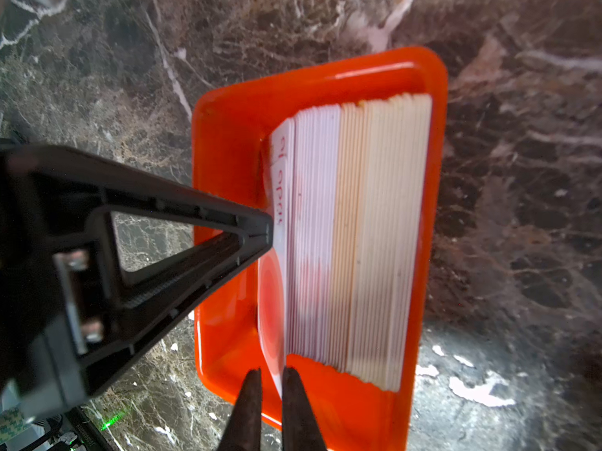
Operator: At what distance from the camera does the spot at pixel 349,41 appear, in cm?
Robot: Roughly 12 centimetres.
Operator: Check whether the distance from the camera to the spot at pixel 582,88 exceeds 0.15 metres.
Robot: No.
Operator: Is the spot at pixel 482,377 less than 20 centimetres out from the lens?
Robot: Yes.
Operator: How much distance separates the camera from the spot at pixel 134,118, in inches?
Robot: 8 inches or so.
